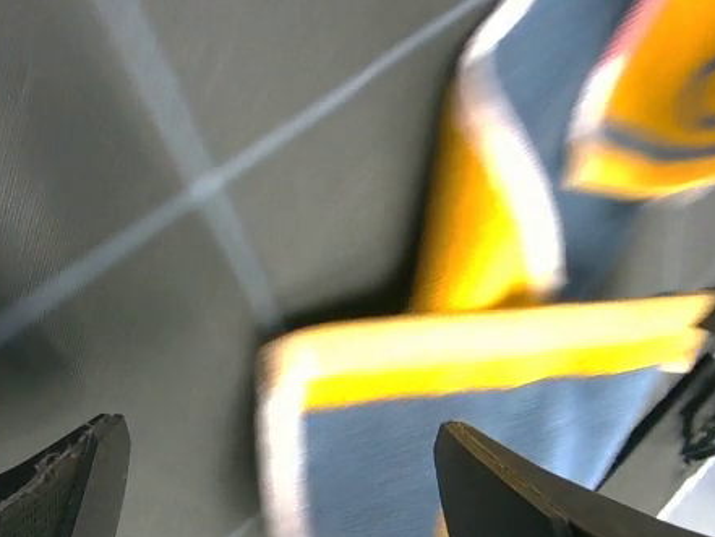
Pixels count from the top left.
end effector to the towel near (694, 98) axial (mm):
127
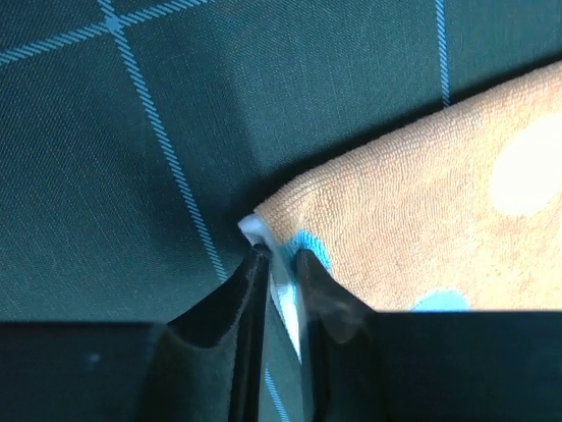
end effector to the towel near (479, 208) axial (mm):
30
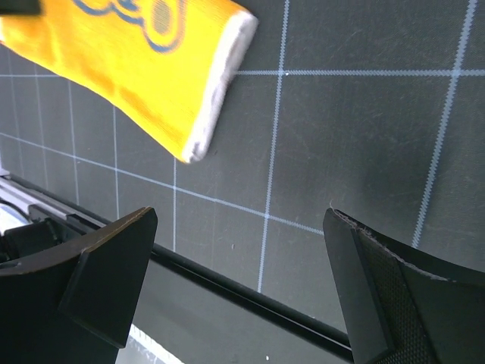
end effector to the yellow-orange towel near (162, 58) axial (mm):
164
